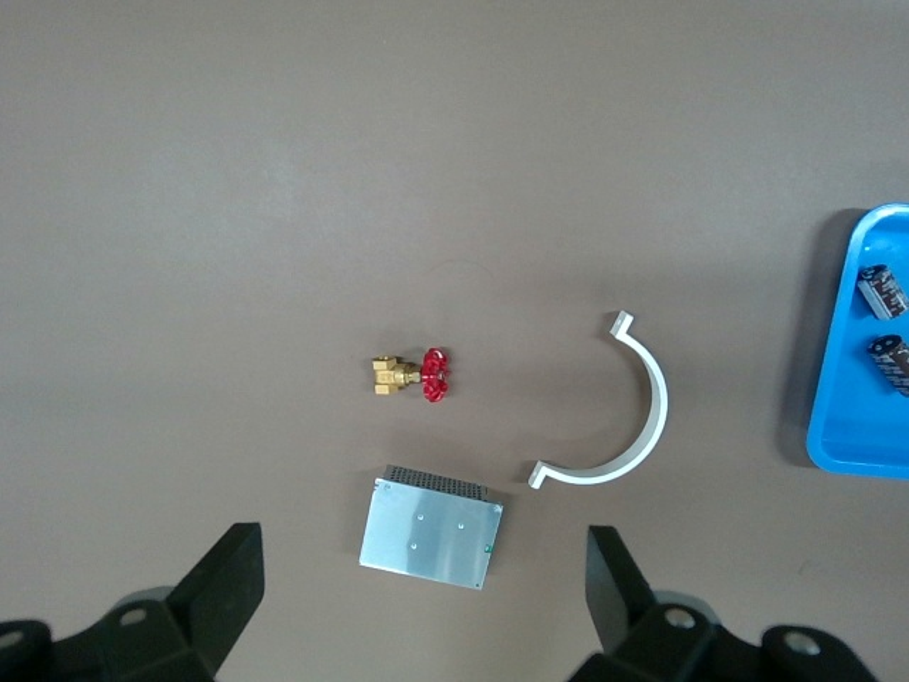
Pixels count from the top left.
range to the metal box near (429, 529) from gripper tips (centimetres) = 40.6
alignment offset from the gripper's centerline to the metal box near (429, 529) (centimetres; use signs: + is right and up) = [-2.0, -15.4]
